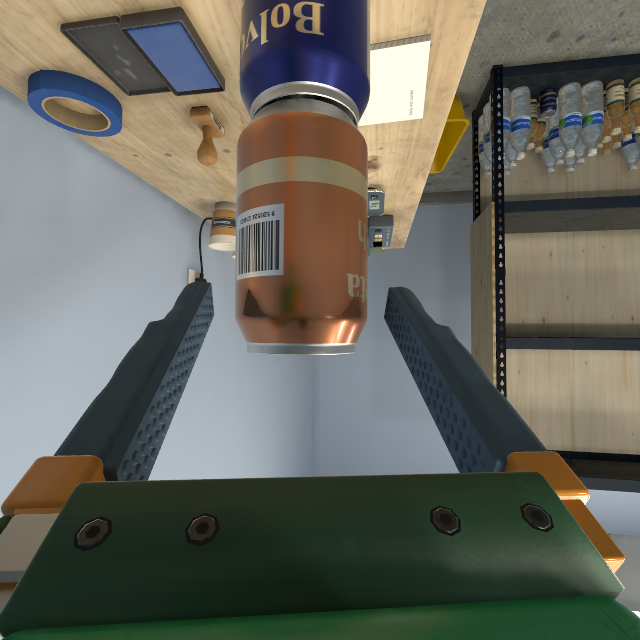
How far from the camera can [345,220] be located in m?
0.157

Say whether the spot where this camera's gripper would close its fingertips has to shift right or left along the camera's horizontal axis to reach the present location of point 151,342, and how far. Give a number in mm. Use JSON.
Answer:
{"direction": "left", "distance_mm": 45}

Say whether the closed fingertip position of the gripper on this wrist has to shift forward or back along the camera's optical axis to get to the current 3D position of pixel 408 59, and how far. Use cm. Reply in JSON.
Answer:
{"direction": "forward", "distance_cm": 25.9}

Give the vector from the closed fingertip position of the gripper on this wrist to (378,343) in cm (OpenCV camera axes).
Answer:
(50.7, 20.9, 286.9)

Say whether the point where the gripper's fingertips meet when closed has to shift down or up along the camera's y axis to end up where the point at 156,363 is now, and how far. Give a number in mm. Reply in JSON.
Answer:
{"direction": "down", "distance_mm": 22}

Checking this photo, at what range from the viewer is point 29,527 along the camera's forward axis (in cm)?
5.9

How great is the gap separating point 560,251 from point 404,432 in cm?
180.4

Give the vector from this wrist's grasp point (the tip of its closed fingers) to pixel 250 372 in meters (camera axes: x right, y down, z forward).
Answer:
(-0.285, 0.231, 1.338)

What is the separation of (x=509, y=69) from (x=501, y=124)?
0.811 ft

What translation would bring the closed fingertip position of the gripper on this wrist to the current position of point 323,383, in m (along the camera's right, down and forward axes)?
(0.039, 0.560, 2.929)

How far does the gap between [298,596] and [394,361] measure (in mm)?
3049

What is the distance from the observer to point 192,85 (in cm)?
46.5

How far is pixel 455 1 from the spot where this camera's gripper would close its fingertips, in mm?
395

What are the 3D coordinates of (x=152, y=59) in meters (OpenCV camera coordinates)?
(-0.198, -0.308, 0.421)

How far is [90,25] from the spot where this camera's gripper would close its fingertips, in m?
0.442

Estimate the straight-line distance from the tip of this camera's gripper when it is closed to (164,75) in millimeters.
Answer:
449

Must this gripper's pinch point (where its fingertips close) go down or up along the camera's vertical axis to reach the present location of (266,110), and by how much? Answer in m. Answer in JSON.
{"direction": "up", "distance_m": 0.085}

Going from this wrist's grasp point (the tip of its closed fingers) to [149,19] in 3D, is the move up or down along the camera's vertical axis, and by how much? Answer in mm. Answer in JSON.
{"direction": "up", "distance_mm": 303}

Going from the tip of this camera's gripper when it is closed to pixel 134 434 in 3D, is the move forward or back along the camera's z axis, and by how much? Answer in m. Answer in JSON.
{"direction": "back", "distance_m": 0.087}

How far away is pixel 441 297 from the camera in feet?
9.749
